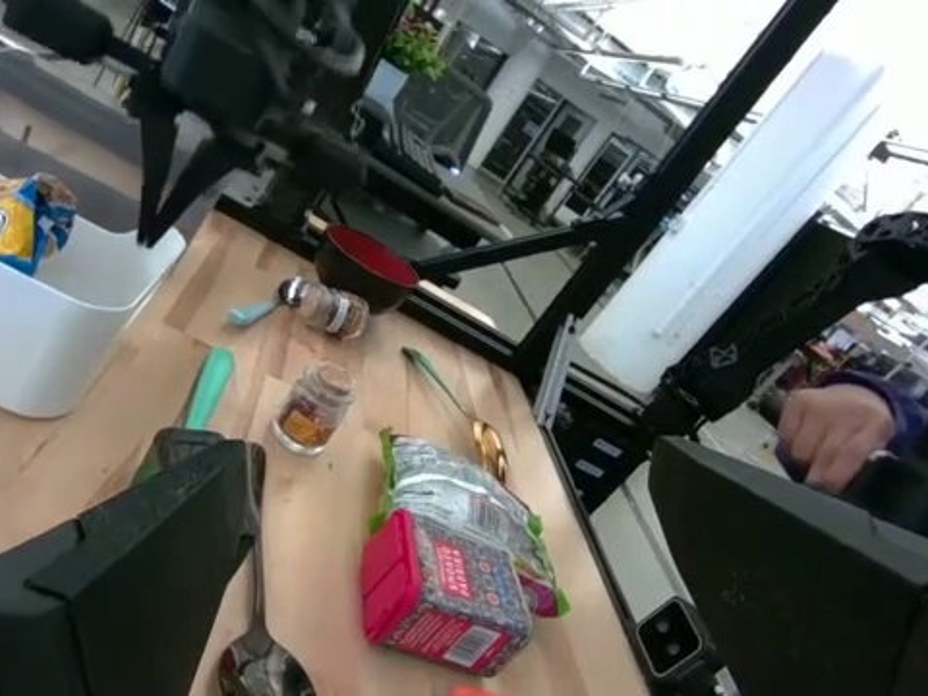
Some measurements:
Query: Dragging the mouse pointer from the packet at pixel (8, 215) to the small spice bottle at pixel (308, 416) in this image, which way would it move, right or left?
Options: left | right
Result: right
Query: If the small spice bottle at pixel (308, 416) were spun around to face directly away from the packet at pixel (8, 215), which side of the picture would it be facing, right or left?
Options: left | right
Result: right
